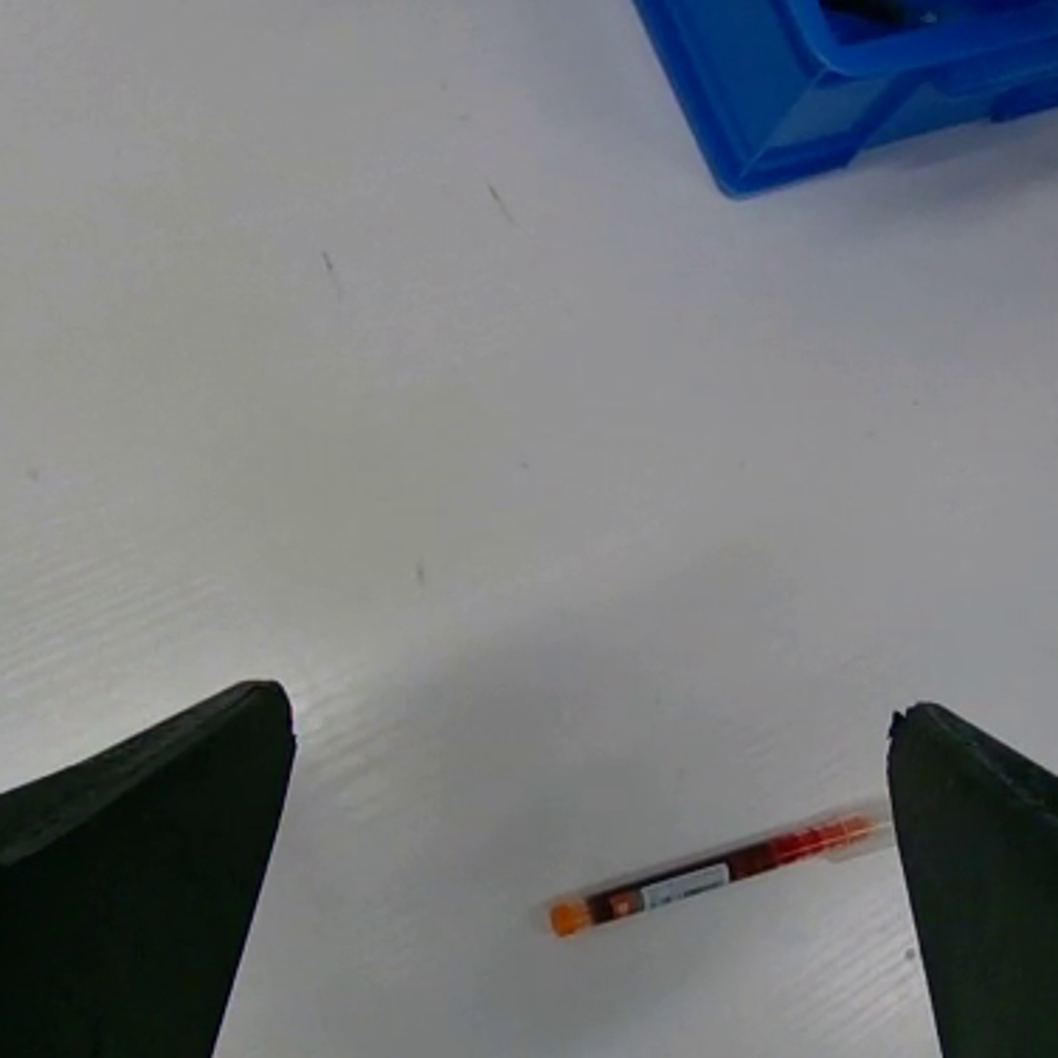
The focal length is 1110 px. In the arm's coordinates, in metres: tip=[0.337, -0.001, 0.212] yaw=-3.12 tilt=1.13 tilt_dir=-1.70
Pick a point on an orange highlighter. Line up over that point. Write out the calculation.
Orange highlighter: at (842, 837)
Going straight down, the gripper lands at: (417, 792)
Gap right in the image ~ 0.142 m
Gap up in the image ~ -0.012 m
Image right, in the arm's axes = (cos(yaw), sin(yaw)) = (cos(-3.12), sin(-3.12)) = (-1.000, -0.022)
Image up, in the arm's axes = (-sin(yaw), cos(yaw)) = (0.022, -1.000)
Move = gap right * image right + gap up * image up = 0.142 * (-1.000, -0.022) + (-0.012) * (0.022, -1.000) = (-0.142, 0.009) m
New position = tip + move = (0.337, -0.001) + (-0.142, 0.009) = (0.195, 0.008) m
Length of the move = sqrt((-0.142)**2 + 0.009**2) = 0.142 m
Lined up to begin with (within 0.02 m)? 0.142 >= 0.02, so no
